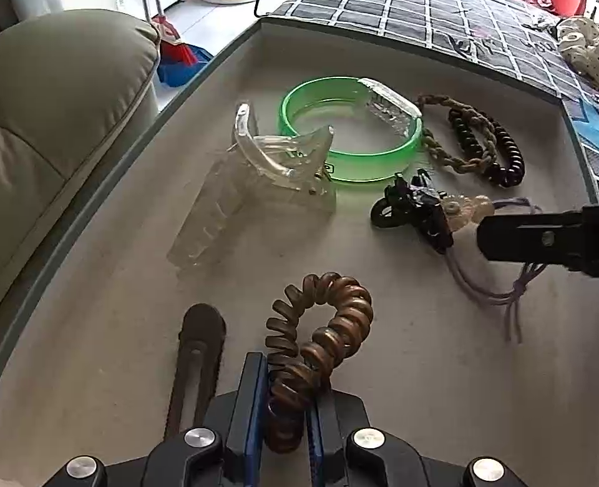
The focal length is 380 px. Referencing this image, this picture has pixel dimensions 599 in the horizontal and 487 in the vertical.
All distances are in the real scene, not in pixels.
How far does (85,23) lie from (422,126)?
1.575ft

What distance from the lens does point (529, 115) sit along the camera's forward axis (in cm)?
21.1

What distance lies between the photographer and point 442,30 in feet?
1.04

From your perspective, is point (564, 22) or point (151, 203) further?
point (564, 22)

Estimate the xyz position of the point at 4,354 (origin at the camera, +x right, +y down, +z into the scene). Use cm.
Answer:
(-9.9, 3.6, 9.7)

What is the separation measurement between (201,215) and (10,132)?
35.8 cm

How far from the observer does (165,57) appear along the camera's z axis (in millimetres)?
1111

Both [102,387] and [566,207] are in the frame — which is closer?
[102,387]

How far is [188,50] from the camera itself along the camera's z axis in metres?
1.11

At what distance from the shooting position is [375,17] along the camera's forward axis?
32.0 cm

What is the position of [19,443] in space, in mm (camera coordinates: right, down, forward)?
(-99, 69, 96)

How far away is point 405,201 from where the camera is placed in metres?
0.15

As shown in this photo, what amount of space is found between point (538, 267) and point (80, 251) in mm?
196

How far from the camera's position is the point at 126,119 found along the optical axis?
1.383 feet

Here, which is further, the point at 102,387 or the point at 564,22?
the point at 564,22

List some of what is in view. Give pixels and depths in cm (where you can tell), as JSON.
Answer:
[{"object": "brown coil tie", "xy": [314, 332]}, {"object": "brown barrette", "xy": [196, 356], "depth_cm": 12.8}]

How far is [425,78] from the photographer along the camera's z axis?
221mm
